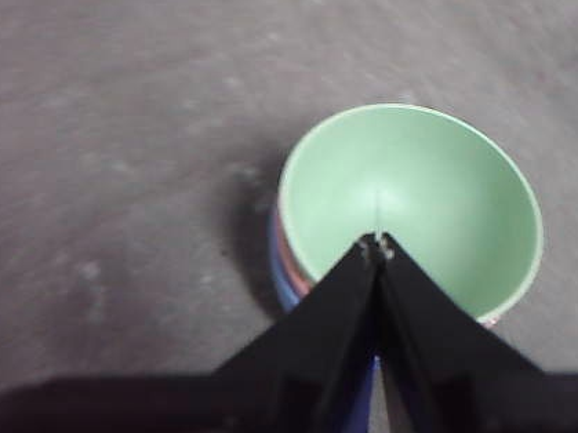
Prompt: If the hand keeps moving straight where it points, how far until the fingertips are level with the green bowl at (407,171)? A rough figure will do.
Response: 0.28 meters

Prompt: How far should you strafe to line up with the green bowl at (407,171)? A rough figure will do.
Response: 0.02 meters right

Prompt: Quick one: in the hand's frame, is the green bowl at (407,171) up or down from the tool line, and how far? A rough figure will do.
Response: 0.11 meters down

